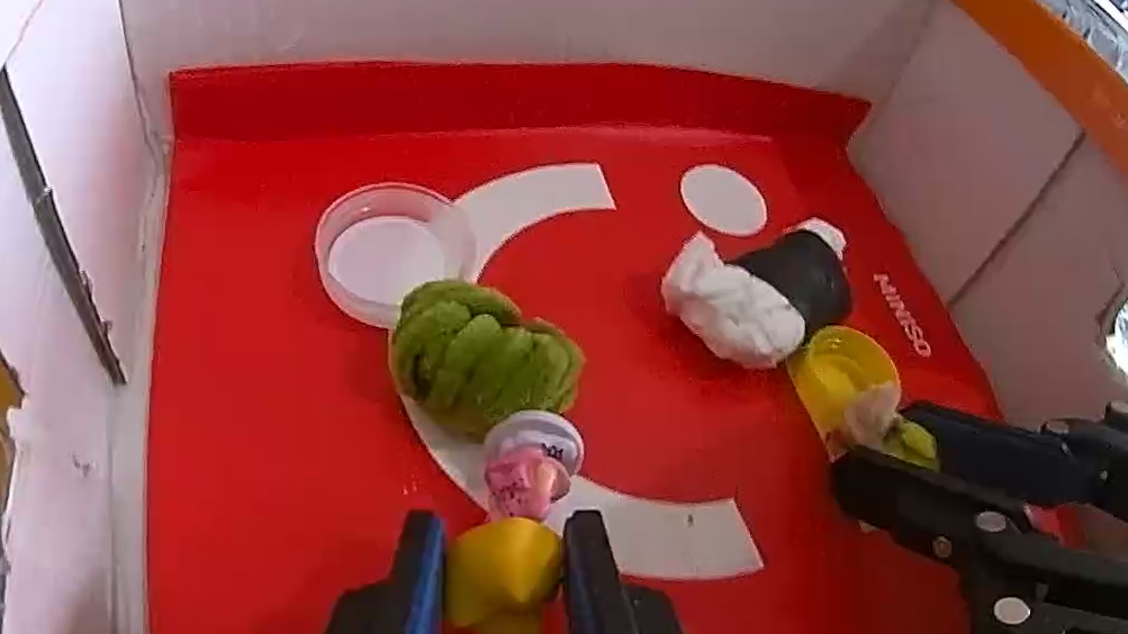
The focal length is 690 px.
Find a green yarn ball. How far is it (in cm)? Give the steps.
Location: (467, 355)
Opposite edges: (399, 315), (560, 413)
Apparent size = √((560 − 399)² + (413 − 315)²) = 188 px
Real size ≈ 4.1 cm
Depth = focal length × real size ÷ apparent size = 690 × 4.1 ÷ 188 = 15.0 cm
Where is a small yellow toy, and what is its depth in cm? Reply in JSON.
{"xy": [504, 569], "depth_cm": 11.1}
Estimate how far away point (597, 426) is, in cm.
16.7
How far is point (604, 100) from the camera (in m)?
0.22
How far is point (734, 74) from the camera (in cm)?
22.3
